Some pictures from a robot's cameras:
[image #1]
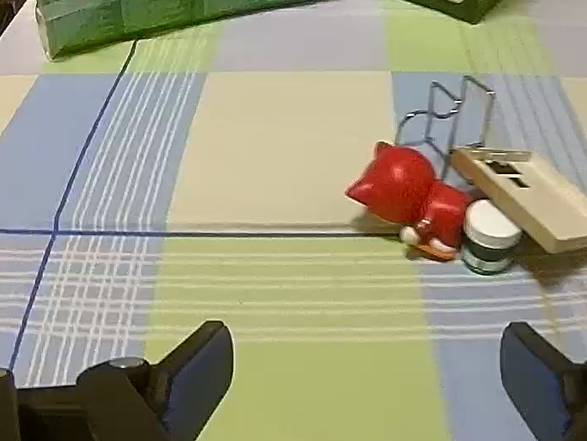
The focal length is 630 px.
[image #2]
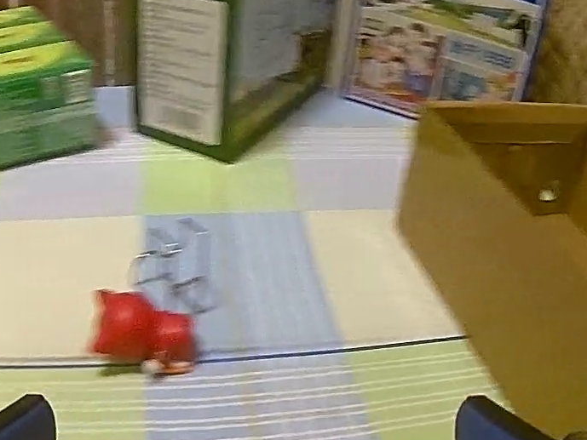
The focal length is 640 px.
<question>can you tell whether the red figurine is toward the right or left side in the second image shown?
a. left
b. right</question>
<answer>a</answer>
